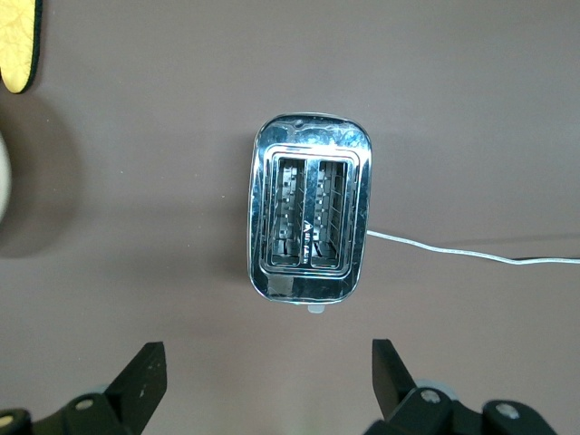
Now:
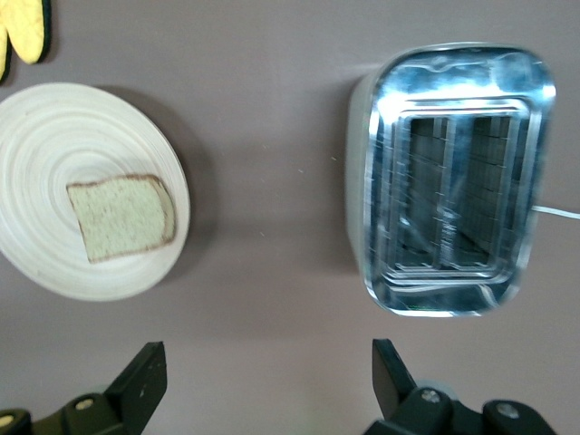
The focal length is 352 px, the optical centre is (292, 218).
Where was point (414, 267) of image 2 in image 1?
[284, 265]
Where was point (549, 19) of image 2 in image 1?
[404, 105]
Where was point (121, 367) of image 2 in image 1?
[49, 362]
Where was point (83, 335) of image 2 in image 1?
[17, 329]
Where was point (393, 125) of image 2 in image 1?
[268, 161]
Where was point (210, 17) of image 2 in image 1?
[163, 76]
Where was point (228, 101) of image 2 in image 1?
[171, 138]
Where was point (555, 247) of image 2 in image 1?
[419, 273]
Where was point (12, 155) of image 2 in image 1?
out of view
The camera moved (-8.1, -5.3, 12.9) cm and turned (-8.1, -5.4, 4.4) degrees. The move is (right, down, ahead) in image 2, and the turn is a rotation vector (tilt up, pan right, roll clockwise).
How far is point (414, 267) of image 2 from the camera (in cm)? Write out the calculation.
Match in image 1: (284, 265)
Lens distortion: small
Corrected for the turn = (284, 265) rotated by (8.1, 5.4, -4.4) degrees = (319, 214)
Disparity in x = 319 - 414 = -95 px
Pixels from centre = 319 - 292 = 27 px
Depth = (focal length · move right - pixels from centre · move ahead) / disparity = (352 · (-8.1) - 27 · 12.9) / (-95) = (-2851.2 - 348.3) / (-95) = -3199.5 / (-95) = 33.7 cm
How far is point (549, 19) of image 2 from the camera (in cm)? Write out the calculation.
Match in image 1: (404, 105)
Lens distortion: small
Corrected for the turn = (404, 105) rotated by (8.1, 5.4, -4.4) degrees = (438, 31)
Disparity in x = 438 - 549 = -111 px
Pixels from centre = 438 - 292 = 146 px
Depth = (focal length · move right - pixels from centre · move ahead) / disparity = (352 · (-8.1) - 146 · 12.9) / (-111) = (-2851.2 - 1883.4) / (-111) = -4734.6 / (-111) = 42.7 cm
